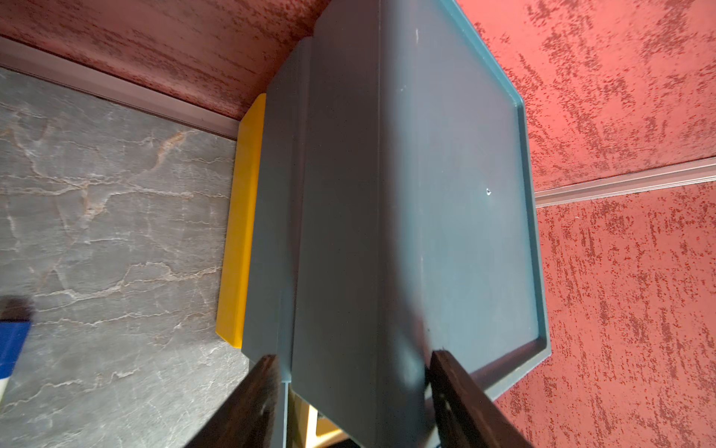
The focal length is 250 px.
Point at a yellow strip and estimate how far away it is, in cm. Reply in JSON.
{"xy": [244, 185], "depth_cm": 22.2}
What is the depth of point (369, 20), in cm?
11.7
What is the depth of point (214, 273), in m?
0.249
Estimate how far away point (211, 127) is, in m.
0.273
